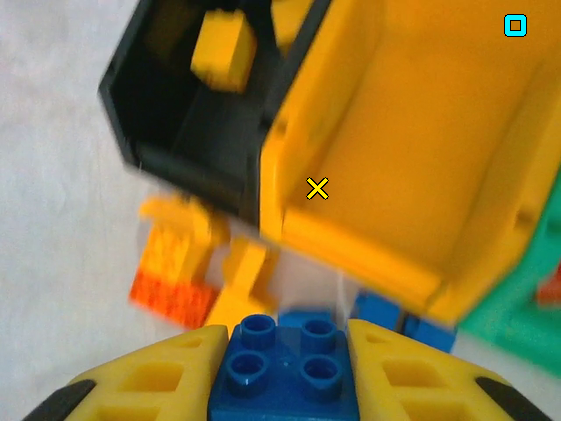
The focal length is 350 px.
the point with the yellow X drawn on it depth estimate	24 centimetres
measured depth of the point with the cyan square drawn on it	19 centimetres
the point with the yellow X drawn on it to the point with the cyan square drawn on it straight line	14 centimetres
